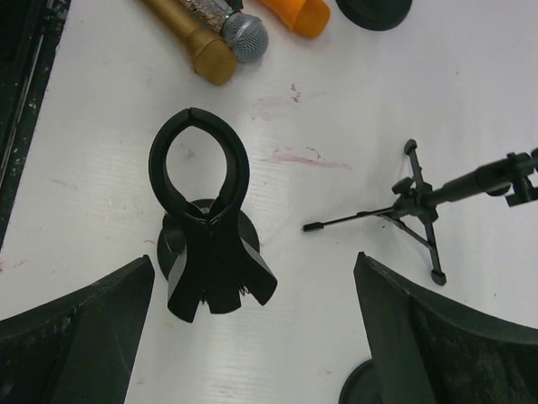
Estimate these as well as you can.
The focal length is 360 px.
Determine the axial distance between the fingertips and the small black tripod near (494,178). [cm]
10.4

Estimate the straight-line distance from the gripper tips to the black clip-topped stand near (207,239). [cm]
2.8

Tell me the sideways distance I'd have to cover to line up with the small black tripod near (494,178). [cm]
right 17.1

